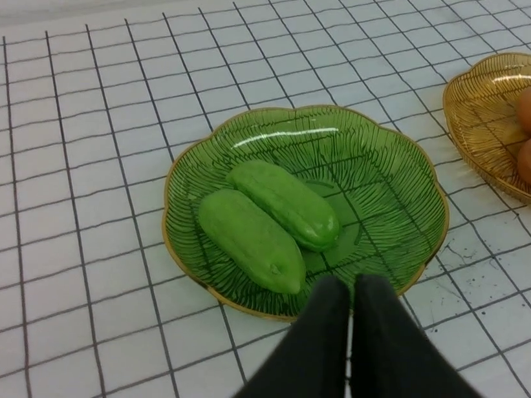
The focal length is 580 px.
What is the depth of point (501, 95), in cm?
67.9
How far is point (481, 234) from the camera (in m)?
0.547
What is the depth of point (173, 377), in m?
0.432
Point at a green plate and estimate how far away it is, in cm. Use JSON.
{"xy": [359, 163], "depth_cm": 59.5}
